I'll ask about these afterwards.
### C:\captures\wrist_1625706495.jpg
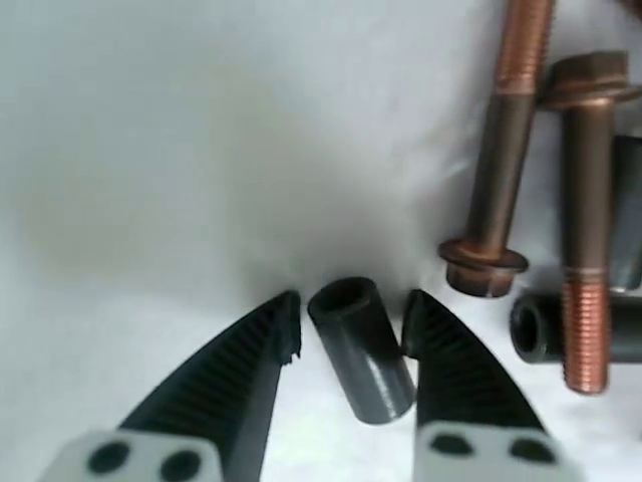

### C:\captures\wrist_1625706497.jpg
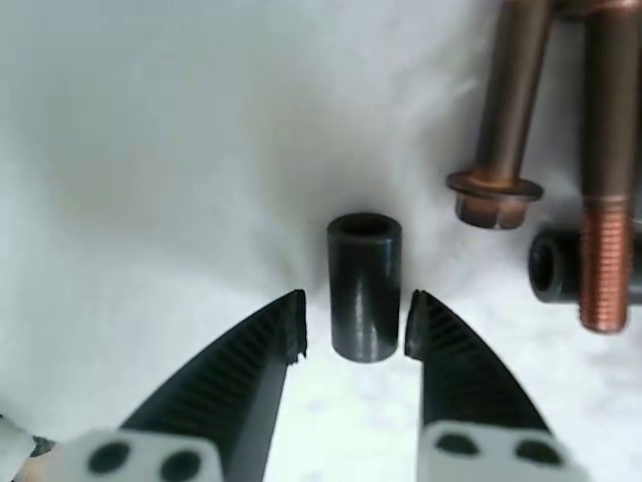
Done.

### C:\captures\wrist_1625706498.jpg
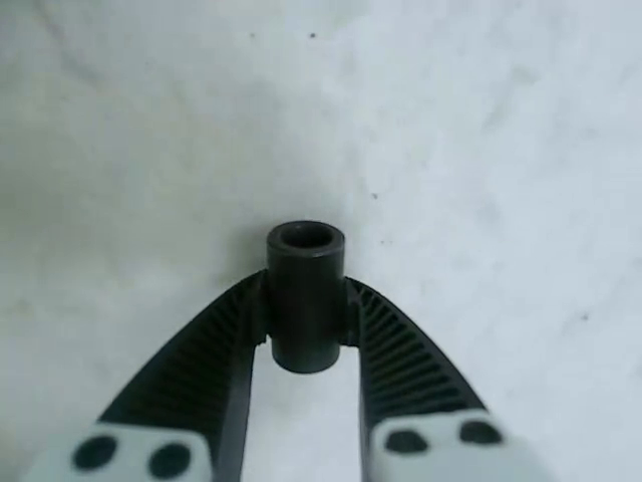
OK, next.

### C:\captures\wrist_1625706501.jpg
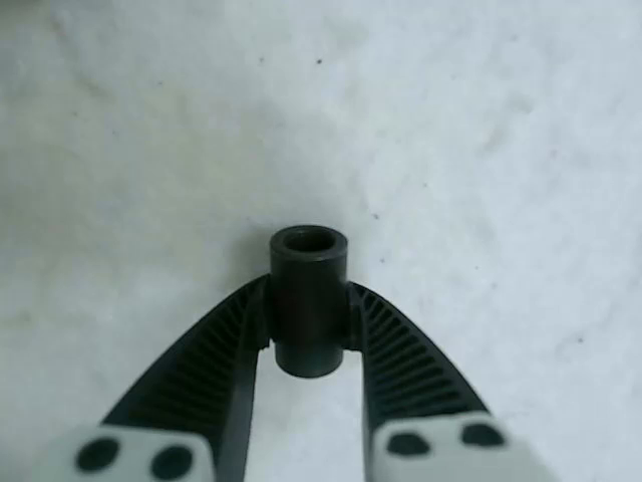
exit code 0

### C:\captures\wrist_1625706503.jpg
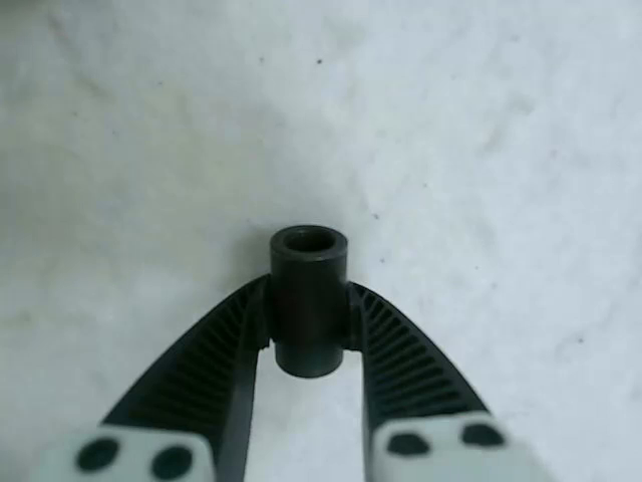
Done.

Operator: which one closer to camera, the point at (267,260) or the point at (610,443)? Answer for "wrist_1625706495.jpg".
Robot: the point at (267,260)
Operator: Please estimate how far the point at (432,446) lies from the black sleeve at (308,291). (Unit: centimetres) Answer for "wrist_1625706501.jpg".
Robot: approx. 4.7 cm
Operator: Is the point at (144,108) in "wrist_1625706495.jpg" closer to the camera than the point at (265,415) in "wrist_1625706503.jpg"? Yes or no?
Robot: yes
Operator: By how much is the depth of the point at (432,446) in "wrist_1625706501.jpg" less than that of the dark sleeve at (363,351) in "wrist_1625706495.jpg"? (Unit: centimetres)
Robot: 4.6 cm
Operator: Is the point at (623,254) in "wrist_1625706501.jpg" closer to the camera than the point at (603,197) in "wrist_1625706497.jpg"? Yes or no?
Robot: no
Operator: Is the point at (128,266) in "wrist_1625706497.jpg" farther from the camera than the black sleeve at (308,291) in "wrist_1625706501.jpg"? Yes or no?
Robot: yes
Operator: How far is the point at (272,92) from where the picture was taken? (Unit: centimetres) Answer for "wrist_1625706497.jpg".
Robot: approx. 11.3 cm
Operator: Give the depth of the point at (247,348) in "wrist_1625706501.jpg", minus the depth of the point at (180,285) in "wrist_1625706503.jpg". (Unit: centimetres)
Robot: -2.4 cm
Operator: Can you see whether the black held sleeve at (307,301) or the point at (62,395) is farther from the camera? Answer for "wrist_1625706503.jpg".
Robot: the point at (62,395)
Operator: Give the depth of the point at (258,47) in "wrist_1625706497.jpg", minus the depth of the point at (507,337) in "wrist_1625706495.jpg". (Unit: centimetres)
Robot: -3.1 cm
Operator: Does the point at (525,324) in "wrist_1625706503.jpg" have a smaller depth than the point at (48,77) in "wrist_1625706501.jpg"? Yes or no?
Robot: no
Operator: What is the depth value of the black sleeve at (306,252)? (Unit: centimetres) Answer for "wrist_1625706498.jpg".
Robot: approx. 11.0 cm
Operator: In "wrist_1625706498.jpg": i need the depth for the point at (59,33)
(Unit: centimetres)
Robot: approx. 11.1 cm
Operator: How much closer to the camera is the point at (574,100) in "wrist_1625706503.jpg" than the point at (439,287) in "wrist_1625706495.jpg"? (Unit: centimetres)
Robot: 2.1 cm
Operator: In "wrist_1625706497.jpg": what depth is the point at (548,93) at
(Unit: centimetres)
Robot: approx. 10.8 cm
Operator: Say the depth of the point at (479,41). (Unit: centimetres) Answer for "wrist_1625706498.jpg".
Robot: approx. 11.3 cm
